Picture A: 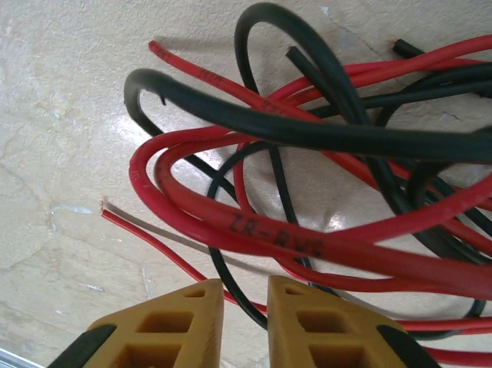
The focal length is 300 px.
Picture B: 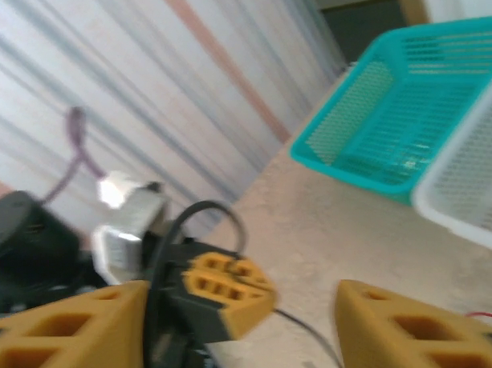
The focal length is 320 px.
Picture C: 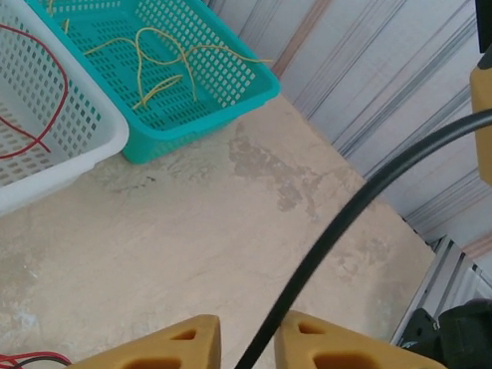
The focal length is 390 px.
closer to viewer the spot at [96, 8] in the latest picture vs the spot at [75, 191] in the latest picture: the spot at [75, 191] in the latest picture
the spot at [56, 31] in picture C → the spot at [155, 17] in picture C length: 10 inches
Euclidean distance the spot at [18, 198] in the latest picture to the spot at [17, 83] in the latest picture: 9 inches
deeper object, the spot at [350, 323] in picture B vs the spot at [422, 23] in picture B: the spot at [422, 23] in picture B
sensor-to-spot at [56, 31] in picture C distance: 17 inches
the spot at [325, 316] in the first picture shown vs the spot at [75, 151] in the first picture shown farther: the spot at [75, 151] in the first picture shown
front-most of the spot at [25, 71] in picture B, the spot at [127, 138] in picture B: the spot at [25, 71] in picture B
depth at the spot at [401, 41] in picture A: 3 inches
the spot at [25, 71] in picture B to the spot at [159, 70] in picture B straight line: 10 inches
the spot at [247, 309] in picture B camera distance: 8 inches
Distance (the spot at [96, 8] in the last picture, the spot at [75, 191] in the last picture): 14 inches
